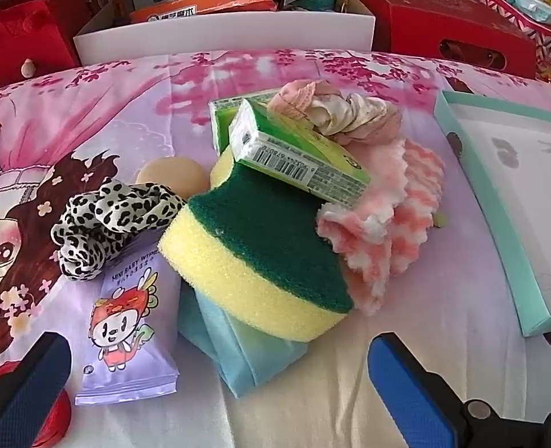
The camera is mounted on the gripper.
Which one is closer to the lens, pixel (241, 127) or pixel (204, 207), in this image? pixel (204, 207)
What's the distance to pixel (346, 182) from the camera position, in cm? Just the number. 16.5
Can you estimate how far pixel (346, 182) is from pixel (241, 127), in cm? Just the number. 5.6
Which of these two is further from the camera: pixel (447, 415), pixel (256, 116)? pixel (256, 116)
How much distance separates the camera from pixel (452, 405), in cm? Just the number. 7.1
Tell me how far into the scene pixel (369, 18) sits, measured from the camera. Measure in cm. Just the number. 39.7
